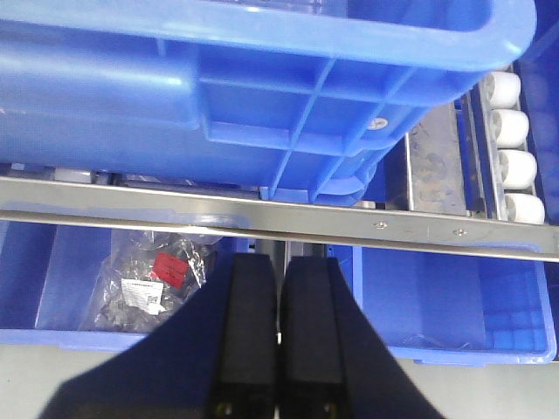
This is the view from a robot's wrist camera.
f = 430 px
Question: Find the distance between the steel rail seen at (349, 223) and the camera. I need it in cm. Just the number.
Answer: 29.1

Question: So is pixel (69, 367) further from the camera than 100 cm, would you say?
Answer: nope

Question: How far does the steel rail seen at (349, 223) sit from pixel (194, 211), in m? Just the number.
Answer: 0.106

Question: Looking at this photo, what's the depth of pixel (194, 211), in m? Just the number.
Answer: 0.298

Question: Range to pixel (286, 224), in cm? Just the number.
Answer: 30.5

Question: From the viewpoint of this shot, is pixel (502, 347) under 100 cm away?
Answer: yep

